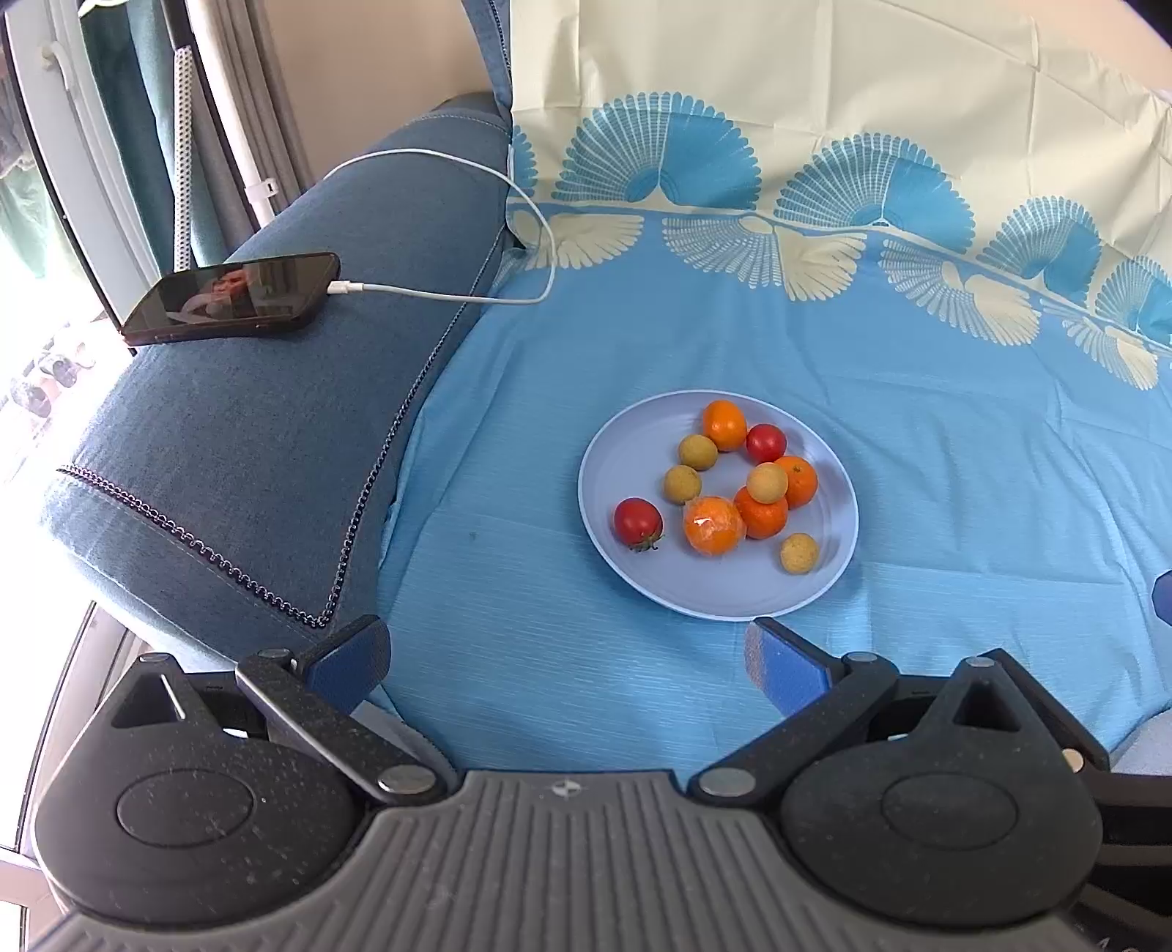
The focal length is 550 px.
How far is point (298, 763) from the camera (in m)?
0.06
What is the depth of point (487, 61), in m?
0.56
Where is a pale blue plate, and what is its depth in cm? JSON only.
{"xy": [628, 458], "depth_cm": 39.5}
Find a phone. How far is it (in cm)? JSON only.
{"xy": [270, 295], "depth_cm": 28.9}
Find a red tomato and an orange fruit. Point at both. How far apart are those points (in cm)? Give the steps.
Red tomato: at (636, 520), depth ≈ 34.4 cm
Orange fruit: at (714, 526), depth ≈ 33.0 cm
Offset in the image plane ≈ 4.7 cm
Depth offset = 34.4 - 33.0 = 1.4 cm
Total distance = sqrt(offset in the image plane^2 + depth offset^2) = sqrt(4.7^2 + 1.4^2) = 4.9 cm
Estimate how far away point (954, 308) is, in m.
0.52
